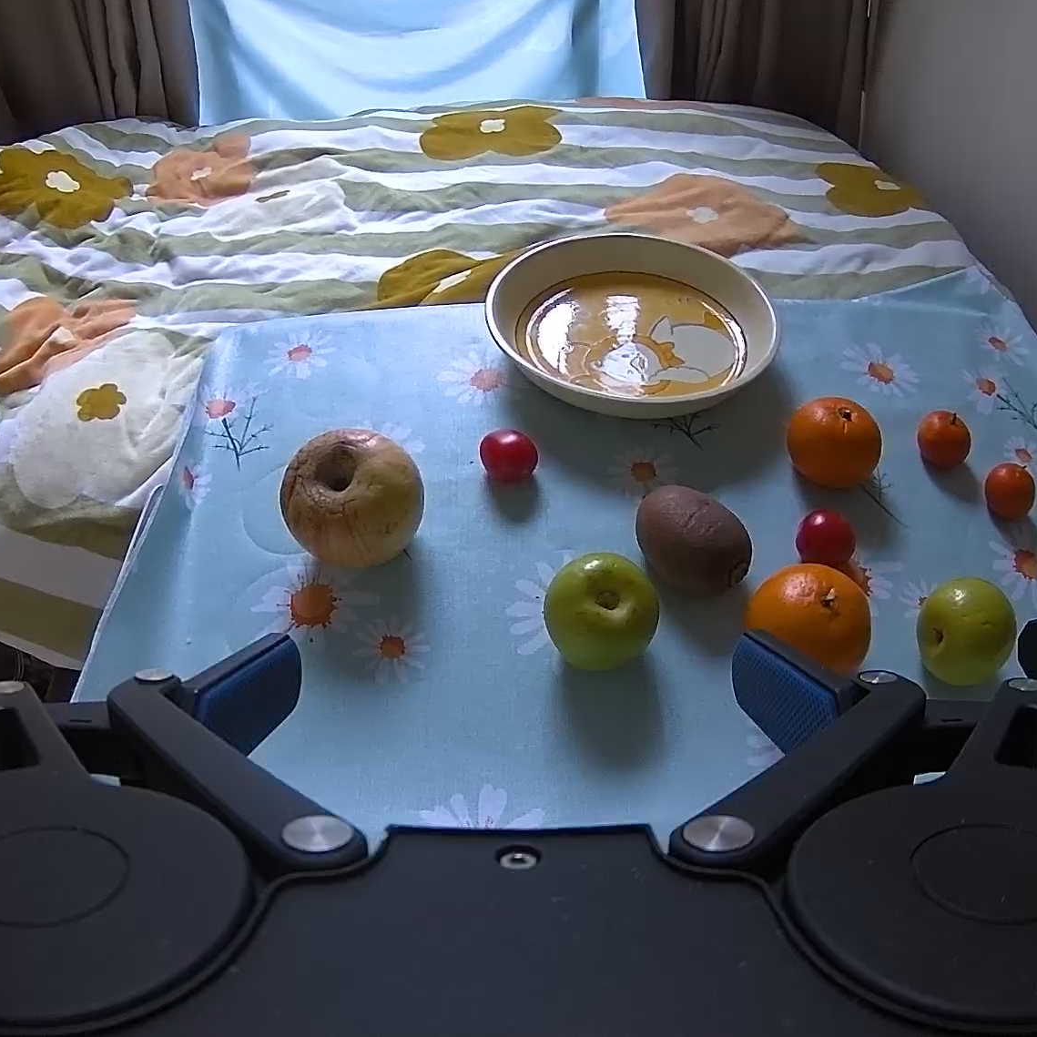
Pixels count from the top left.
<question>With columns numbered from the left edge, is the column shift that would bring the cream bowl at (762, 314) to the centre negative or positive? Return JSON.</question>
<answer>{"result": "negative"}</answer>
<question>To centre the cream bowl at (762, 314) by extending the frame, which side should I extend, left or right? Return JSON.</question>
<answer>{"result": "right"}</answer>
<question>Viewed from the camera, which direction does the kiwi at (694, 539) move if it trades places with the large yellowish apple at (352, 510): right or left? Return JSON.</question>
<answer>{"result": "left"}</answer>
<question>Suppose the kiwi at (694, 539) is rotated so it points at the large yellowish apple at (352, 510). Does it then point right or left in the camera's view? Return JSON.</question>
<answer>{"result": "left"}</answer>
